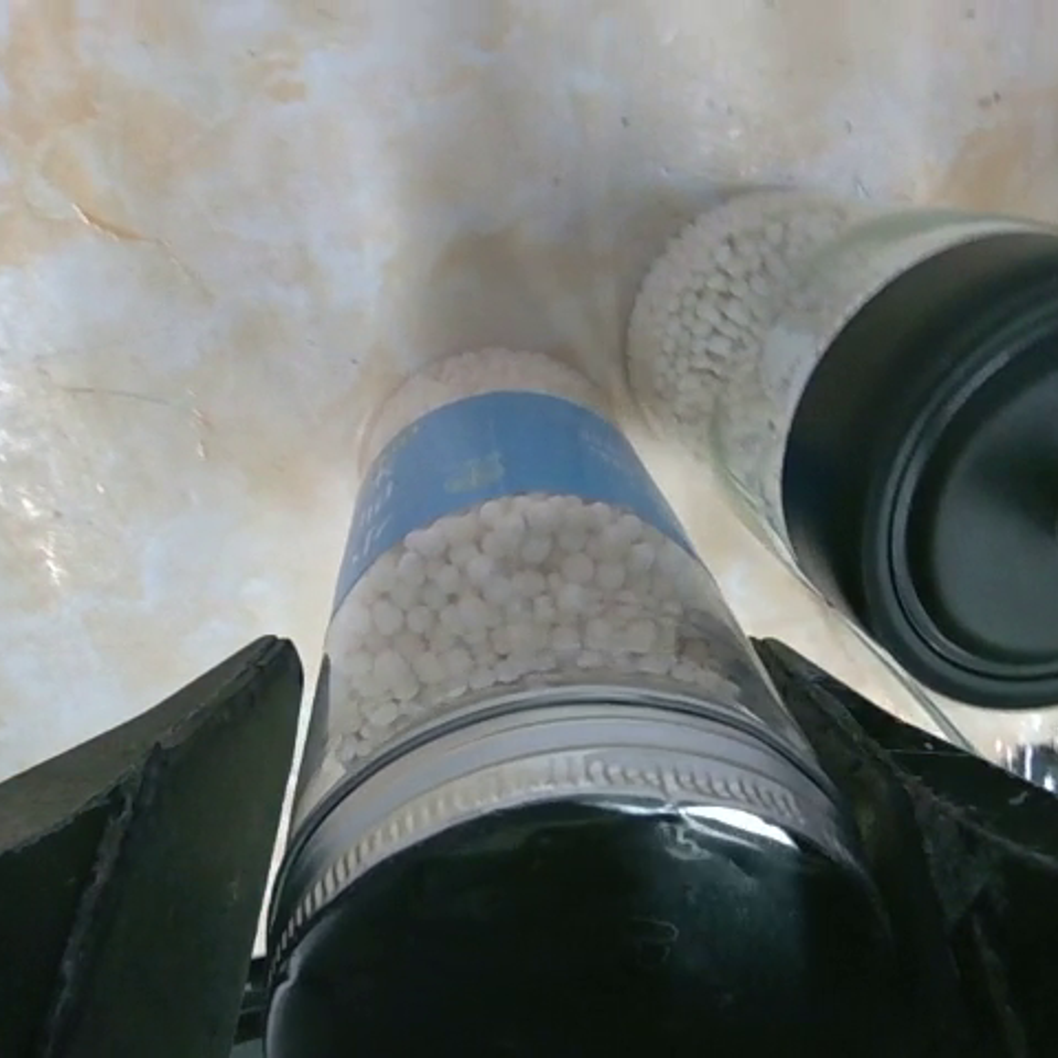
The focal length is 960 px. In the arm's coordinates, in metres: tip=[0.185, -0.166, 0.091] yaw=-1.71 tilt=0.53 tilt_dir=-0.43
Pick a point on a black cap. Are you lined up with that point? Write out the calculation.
Black cap: pixel (1052, 362)
Going straight down, the gripper lands at: (456, 492)
Offset right in the image ≈ 0.059 m
Offset up in the image ≈ 0.050 m
Image right, in the arm's axes = (cos(yaw), sin(yaw)) = (cos(-1.71), sin(-1.71)) = (-0.139, -0.990)
Image up, in the arm's axes = (-sin(yaw), cos(yaw)) = (0.990, -0.139)
Move = offset right × image right + offset up × image up = 0.059 × (-0.139, -0.990) + 0.050 × (0.990, -0.139) = (0.041, -0.065) m
Target = tip + move = (0.185, -0.166) + (0.041, -0.065) = (0.226, -0.231) m
Distance to move = √(0.041² + (-0.065)²) = 0.077 m
Lined up (within 0.02 m)? 0.077 ≥ 0.02, so no
